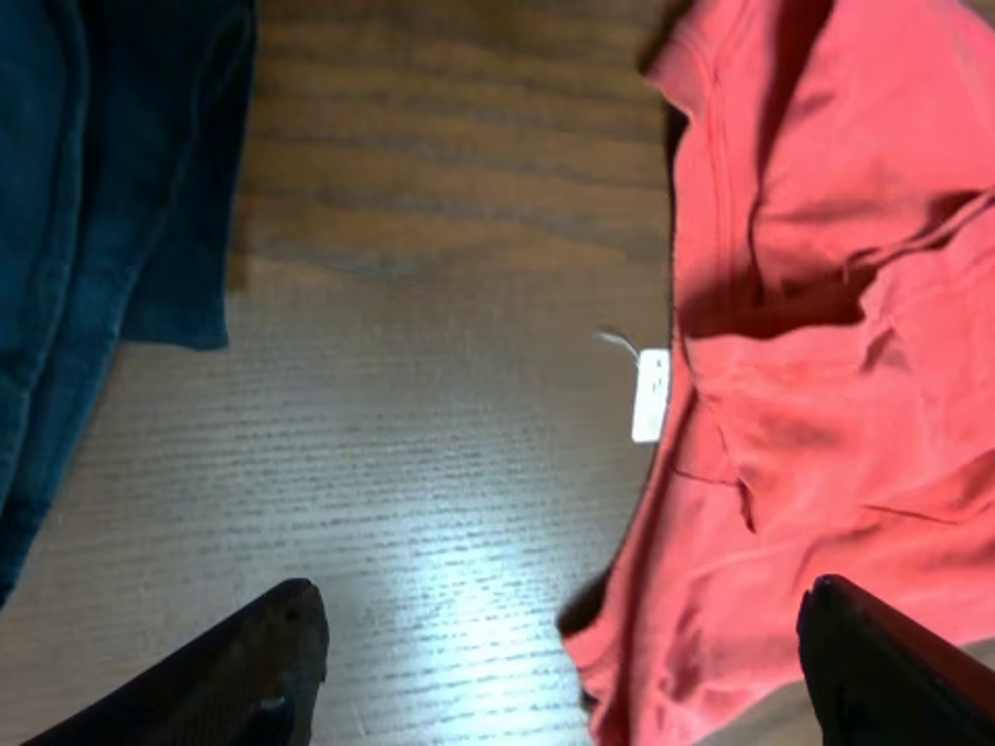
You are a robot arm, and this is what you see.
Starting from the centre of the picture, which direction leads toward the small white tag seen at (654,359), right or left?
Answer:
right
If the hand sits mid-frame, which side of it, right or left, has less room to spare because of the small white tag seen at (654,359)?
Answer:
right
